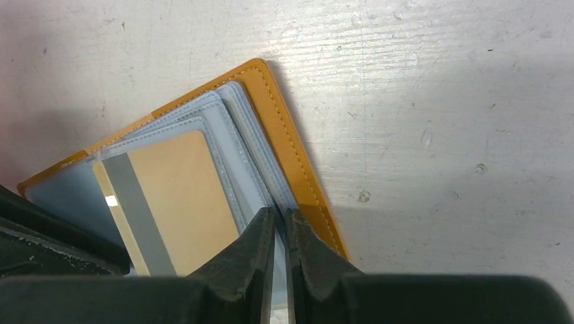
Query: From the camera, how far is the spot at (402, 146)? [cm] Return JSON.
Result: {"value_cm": 13.8}
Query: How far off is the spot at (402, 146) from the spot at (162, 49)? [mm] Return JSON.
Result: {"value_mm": 114}
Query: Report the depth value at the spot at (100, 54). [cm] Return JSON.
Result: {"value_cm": 17.8}
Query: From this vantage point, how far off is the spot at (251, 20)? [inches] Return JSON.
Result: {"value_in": 5.9}
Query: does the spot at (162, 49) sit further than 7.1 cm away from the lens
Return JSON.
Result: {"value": true}
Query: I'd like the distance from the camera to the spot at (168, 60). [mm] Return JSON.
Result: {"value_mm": 166}
